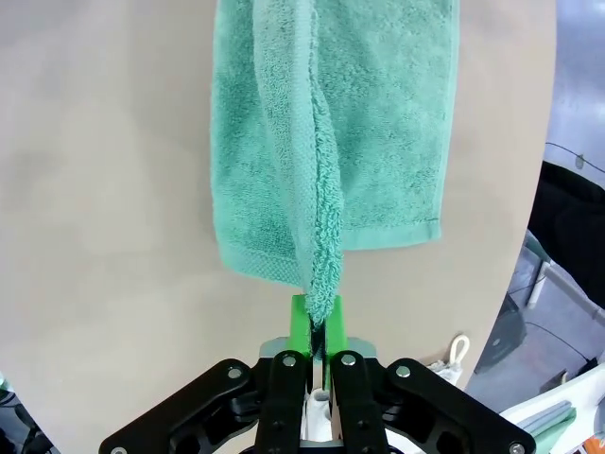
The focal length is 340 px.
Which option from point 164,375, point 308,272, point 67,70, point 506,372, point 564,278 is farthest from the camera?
point 506,372

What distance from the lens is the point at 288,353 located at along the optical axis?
0.109 m

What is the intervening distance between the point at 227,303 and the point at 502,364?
2.280 meters

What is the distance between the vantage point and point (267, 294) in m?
0.274

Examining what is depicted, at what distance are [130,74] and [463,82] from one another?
23.9cm

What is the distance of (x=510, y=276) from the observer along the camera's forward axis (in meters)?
0.314

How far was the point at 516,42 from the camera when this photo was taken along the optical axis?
213 mm

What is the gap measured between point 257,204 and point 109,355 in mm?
213

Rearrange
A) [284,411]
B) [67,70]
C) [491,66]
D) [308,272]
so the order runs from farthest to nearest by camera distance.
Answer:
[491,66], [67,70], [308,272], [284,411]

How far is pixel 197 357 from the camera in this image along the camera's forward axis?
291 mm

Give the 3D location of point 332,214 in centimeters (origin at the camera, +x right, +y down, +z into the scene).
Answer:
(1.1, -0.7, 13.2)

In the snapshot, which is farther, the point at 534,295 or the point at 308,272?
the point at 534,295

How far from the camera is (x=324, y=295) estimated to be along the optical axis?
5.26 inches

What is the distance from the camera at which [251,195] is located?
22.9 cm

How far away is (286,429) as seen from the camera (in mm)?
77

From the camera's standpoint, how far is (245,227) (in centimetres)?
23.8

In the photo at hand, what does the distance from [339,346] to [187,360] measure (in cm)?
22.9

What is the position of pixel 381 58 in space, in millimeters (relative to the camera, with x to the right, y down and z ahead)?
(52, -119, 208)

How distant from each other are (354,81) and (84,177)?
0.203 m

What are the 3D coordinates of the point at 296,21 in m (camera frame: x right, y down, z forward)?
(-0.003, -0.078, 0.110)

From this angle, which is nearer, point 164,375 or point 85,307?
point 85,307

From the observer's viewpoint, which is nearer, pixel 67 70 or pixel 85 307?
pixel 67 70

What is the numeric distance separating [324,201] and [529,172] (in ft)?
0.809
